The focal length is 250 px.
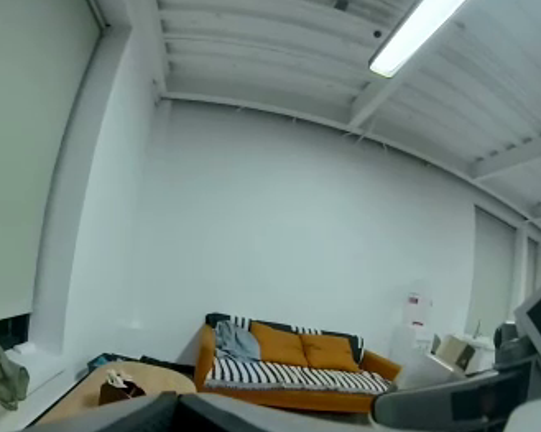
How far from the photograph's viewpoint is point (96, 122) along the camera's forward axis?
1178 mm

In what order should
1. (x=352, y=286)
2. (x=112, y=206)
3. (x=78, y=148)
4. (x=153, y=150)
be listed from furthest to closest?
(x=352, y=286)
(x=153, y=150)
(x=112, y=206)
(x=78, y=148)

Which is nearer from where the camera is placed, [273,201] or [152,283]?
[152,283]

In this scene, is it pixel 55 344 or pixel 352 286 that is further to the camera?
pixel 352 286

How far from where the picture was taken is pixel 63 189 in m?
1.042

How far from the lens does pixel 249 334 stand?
1.983m

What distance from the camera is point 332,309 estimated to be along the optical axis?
8.124 feet

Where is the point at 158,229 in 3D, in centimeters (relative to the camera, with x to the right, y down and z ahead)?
(-100.3, 9.3, 210.8)

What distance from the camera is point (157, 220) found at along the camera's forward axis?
2117mm

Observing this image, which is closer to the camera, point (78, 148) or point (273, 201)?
point (78, 148)

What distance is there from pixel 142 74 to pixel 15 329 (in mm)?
2084

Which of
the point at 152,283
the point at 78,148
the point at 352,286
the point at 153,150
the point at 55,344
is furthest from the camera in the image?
the point at 352,286

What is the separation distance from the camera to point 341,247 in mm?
2626

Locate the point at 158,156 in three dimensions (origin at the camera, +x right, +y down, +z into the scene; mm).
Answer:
(-1028, -612, 2242)

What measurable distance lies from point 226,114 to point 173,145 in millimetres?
642

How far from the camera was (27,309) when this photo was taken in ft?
2.575

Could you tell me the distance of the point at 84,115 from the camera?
1.163 m

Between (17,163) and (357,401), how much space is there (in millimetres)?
2632

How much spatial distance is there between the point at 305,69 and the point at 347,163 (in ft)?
3.413

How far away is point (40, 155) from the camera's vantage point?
0.900 metres

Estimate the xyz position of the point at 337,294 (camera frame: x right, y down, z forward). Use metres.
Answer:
(0.709, 0.765, 2.521)

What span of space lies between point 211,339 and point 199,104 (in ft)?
7.477

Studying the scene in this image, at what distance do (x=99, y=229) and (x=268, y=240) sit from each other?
1533mm
